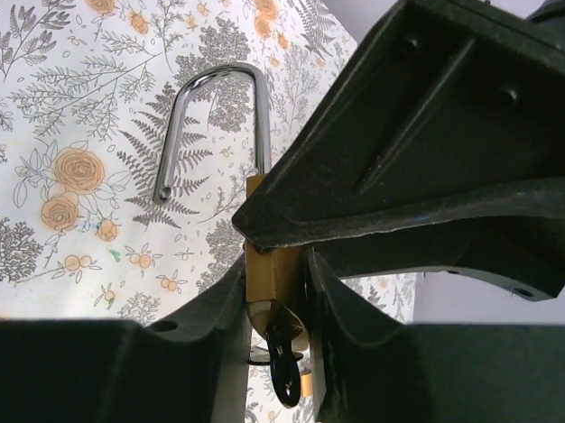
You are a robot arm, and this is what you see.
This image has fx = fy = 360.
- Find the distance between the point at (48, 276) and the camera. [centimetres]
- 28.0 cm.
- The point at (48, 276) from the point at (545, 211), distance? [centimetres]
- Somewhere around 32.2 cm.
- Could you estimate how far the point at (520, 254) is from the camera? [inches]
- I'd estimate 6.0 in.
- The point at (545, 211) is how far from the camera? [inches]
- It's 3.5 in away.
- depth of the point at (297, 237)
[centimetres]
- Around 9.9 cm.
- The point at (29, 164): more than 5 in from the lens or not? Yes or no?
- yes
